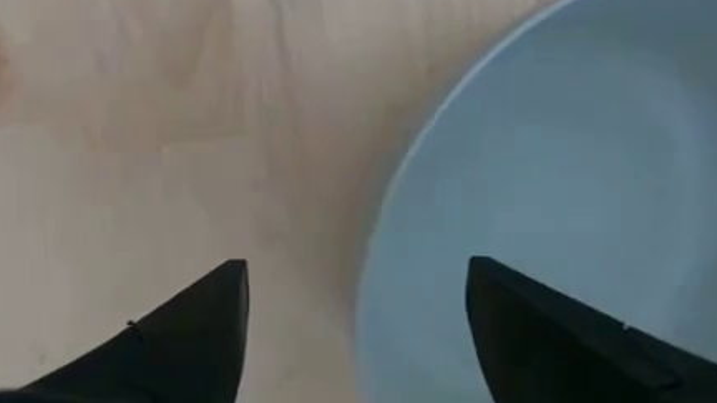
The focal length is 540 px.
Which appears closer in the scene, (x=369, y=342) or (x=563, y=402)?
(x=563, y=402)

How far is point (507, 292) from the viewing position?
9.0 centimetres

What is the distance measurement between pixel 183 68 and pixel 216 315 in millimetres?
83

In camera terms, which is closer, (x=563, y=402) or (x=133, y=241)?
(x=563, y=402)

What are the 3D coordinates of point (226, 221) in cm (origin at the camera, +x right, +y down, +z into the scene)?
(-3.8, 0.6, 15.2)

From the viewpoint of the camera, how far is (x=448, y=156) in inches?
6.48

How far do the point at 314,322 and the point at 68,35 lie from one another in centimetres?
10.8

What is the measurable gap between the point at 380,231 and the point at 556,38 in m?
0.08

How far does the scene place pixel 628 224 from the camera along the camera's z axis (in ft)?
0.62

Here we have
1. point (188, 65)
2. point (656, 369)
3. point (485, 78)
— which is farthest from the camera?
point (485, 78)

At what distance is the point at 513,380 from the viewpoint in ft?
0.29

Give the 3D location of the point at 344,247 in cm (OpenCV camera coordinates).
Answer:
(-0.5, 1.4, 16.4)

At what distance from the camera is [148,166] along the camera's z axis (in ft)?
0.47

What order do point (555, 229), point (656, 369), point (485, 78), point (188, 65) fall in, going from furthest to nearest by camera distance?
point (555, 229), point (485, 78), point (188, 65), point (656, 369)

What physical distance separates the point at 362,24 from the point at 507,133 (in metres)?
0.06

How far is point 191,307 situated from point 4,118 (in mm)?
91

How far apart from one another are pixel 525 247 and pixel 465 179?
3.3cm

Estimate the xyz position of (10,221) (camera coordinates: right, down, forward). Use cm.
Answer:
(-9.4, 0.6, 13.6)

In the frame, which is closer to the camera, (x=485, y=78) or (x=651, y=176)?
(x=485, y=78)

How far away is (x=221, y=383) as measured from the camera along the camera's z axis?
83mm

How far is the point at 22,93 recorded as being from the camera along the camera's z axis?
5.07 inches

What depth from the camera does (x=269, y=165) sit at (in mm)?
151

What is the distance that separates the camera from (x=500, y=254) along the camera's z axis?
0.18m
